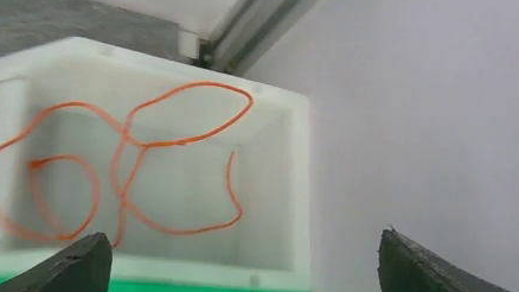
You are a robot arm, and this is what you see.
TCP lateral offset to the white bin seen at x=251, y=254 (m; positive means right) = 0.004
forward reach from fingertips to the white bin (m) = 0.096
